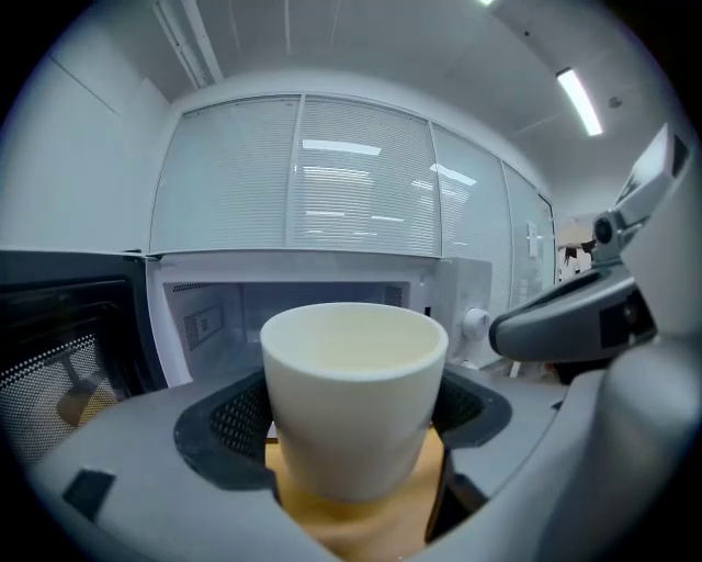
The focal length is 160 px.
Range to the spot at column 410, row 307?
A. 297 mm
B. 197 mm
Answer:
B. 197 mm
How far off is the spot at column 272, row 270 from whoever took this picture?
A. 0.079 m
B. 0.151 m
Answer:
B. 0.151 m
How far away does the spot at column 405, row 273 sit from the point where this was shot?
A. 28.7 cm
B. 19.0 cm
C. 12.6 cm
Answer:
B. 19.0 cm
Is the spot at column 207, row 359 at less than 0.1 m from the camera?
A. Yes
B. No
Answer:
B. No
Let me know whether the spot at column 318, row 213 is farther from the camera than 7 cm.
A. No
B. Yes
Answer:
B. Yes
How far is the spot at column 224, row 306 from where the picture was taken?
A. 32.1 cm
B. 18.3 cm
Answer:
A. 32.1 cm
